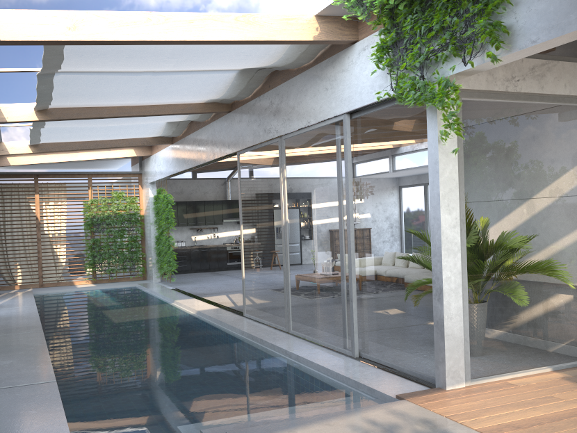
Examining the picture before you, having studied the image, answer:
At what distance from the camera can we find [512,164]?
5817mm

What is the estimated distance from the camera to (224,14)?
6.00m

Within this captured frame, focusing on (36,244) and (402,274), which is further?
(36,244)

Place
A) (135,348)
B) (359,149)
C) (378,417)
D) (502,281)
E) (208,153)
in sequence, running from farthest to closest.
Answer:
(208,153)
(135,348)
(359,149)
(502,281)
(378,417)

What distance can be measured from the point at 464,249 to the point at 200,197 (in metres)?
15.4

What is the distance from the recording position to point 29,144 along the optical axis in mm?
12469

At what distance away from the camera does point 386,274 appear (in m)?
6.38

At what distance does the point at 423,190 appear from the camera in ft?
19.0

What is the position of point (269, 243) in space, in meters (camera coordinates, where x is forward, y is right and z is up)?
(9.07, -0.28, -0.40)

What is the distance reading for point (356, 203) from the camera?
691cm

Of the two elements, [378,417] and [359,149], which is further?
[359,149]

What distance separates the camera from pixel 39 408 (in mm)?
5311

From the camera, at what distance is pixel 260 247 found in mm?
9416

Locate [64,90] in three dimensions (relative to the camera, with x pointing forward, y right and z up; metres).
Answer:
(8.13, -2.96, 1.66)

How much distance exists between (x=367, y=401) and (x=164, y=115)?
6.27m

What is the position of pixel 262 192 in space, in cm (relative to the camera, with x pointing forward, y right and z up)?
(926, -39, 35)

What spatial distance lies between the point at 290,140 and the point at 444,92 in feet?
11.3

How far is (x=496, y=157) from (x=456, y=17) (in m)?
1.41

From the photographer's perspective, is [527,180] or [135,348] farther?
[135,348]

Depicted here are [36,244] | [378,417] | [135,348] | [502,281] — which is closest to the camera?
[378,417]

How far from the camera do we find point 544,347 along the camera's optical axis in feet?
19.5

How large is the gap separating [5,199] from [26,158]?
5.86 feet

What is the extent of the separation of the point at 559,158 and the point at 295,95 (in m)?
3.37
